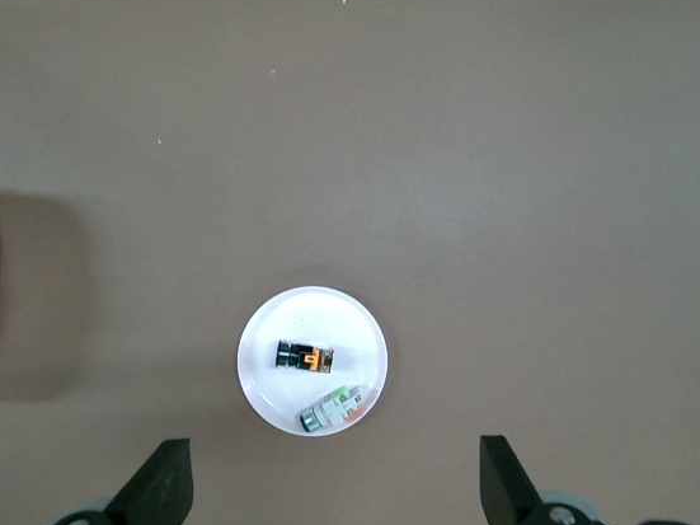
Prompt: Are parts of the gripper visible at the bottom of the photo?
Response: Yes, two dark gripper parts are visible at the bottom.

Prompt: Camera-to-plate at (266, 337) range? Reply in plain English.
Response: The picture puts the plate at (266, 337) at a depth of 0.618 m.

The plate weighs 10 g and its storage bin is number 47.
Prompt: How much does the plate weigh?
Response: 10 g

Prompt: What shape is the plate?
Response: Round

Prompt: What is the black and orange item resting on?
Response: A white plate

